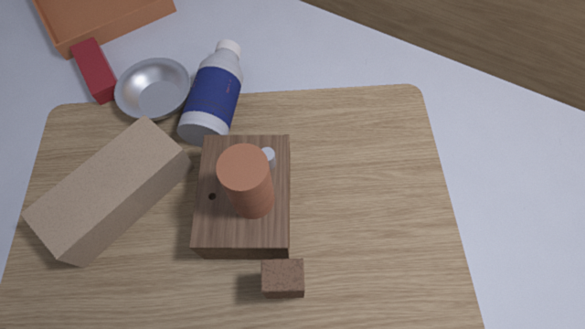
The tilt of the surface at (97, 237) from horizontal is 90°.
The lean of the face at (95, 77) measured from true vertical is 90°.
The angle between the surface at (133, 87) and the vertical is 50°.
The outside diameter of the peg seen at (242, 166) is 1.5 inches.
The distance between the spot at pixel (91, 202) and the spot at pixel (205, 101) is 5.6 inches.
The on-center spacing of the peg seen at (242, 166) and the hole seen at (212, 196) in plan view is 1.5 inches.
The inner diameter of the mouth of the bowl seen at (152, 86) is 3.3 inches.
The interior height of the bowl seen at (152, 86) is 0.8 inches.
